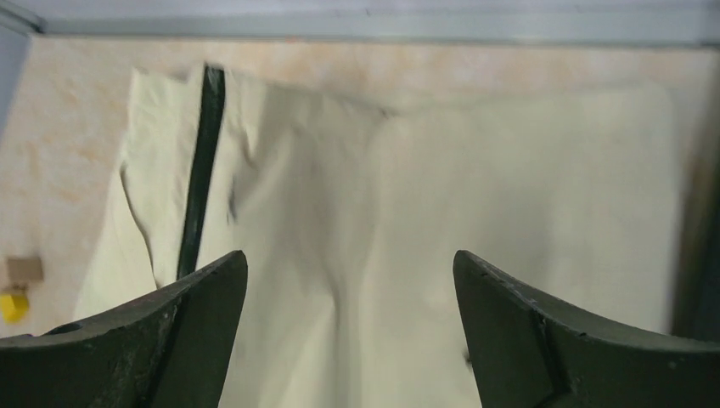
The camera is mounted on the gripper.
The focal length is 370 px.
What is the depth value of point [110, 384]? 6.5 cm
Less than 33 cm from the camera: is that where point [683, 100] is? yes
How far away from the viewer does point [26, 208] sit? 43.8 cm
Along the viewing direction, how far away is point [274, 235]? 21.2 cm
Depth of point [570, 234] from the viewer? 19.4 cm
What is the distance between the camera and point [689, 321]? 16.3 cm
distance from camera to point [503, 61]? 22.9 cm
